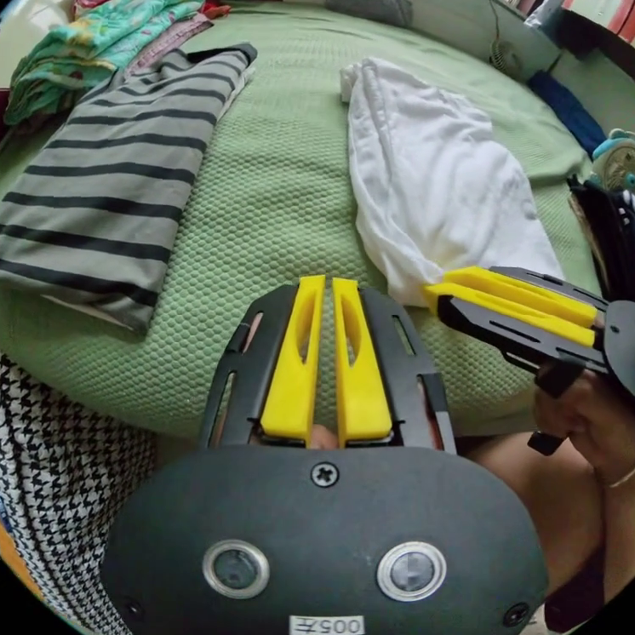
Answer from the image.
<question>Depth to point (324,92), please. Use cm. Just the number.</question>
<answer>24.6</answer>
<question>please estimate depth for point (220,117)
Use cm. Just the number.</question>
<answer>20.8</answer>
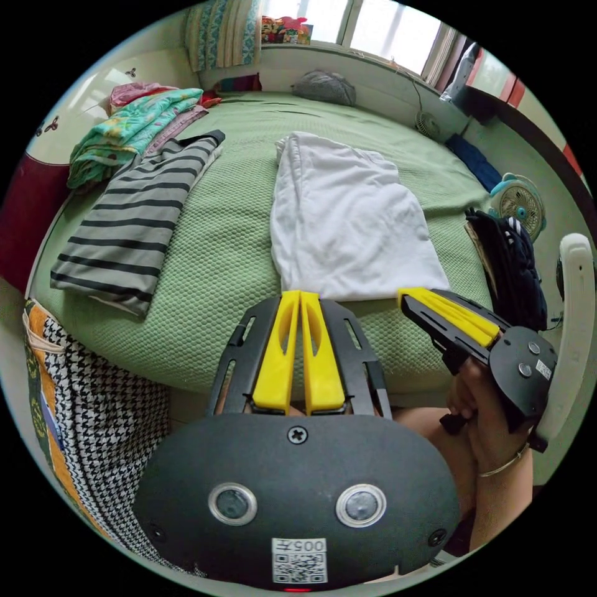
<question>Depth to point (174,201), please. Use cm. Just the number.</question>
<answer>21.1</answer>
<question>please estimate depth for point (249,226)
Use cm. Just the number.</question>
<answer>25.0</answer>
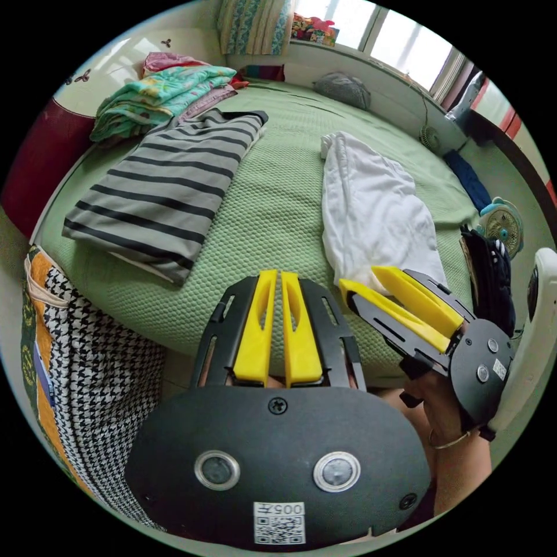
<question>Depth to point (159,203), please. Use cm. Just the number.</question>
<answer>17.9</answer>
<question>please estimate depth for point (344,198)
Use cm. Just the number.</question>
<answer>24.6</answer>
